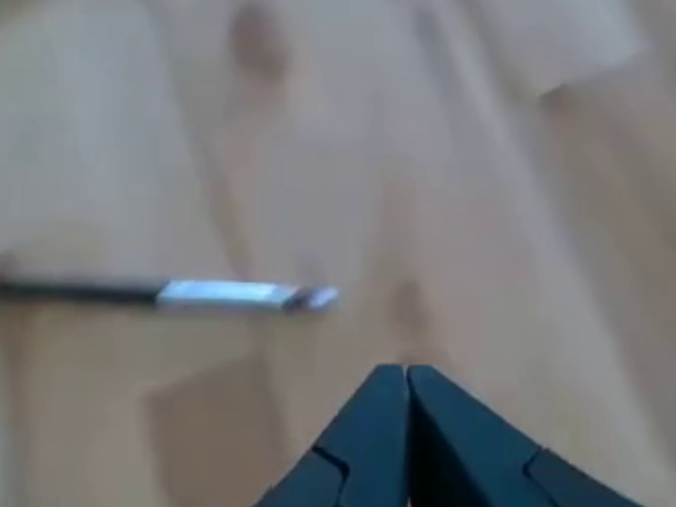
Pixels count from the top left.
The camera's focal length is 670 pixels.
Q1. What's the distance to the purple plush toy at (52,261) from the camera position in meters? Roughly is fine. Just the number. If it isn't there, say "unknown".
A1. unknown

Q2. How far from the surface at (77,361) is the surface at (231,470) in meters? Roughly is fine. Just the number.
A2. 0.06

